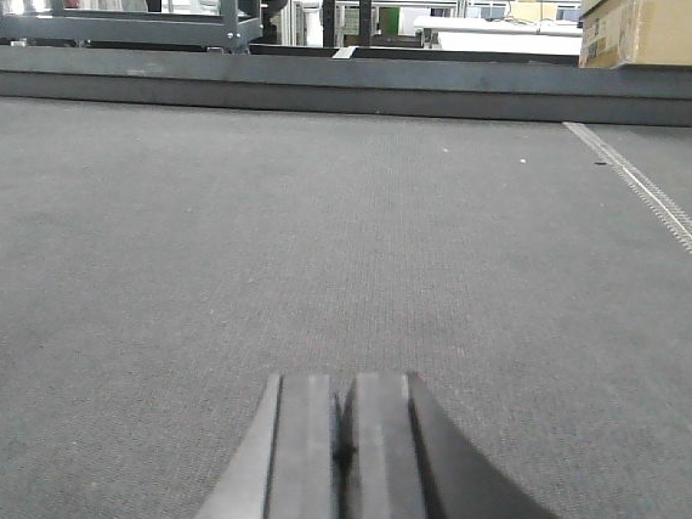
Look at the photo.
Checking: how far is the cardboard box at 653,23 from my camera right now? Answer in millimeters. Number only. 805
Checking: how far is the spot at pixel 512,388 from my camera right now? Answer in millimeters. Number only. 338
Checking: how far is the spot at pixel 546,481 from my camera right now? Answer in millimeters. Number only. 277
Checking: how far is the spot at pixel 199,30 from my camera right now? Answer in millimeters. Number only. 1539
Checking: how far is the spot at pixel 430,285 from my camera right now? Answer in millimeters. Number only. 442
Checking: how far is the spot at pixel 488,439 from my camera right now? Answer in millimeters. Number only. 301
